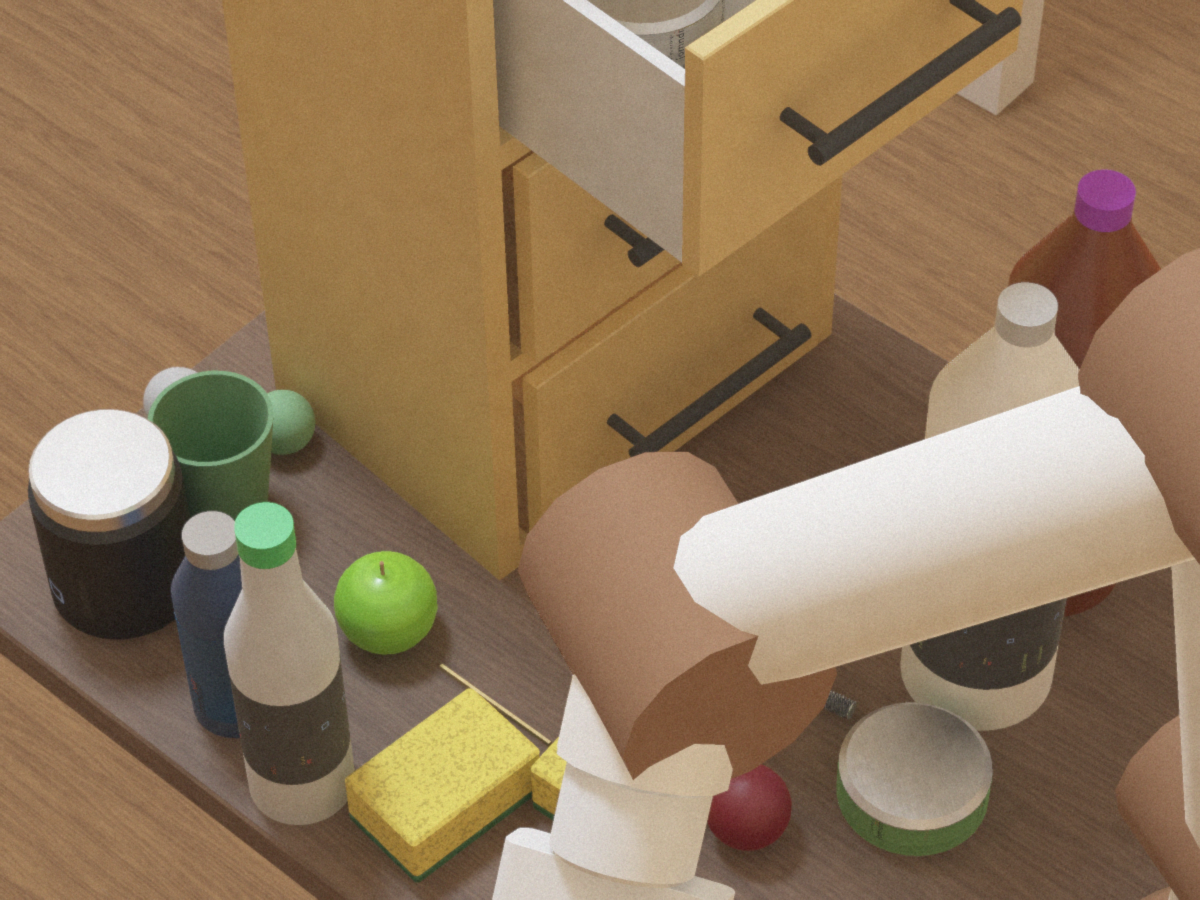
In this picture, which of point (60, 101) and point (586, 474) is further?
point (60, 101)

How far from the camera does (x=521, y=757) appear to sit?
1706mm

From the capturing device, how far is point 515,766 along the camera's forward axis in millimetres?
1703

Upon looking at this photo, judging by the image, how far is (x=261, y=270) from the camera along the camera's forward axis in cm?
184.8

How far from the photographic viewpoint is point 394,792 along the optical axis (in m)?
1.69

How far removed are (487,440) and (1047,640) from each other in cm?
33.3

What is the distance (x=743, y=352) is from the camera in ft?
6.12

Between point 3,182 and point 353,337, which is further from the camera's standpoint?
point 3,182

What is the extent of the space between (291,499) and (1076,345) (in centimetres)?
50.9

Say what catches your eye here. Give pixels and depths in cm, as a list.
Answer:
- cup [218, 433]: 186.4 cm
- ball [290, 421]: 187.2 cm

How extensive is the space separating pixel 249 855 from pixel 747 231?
4.192 ft

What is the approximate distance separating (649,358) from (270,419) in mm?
226

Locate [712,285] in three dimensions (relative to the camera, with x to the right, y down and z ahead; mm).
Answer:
(65, -95, 1791)

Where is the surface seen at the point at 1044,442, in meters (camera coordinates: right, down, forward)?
(0.179, -0.003, 1.246)

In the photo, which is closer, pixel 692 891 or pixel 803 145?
pixel 692 891

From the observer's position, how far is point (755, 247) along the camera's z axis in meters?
1.80

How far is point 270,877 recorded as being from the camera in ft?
8.67

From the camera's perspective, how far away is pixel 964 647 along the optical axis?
1706 millimetres
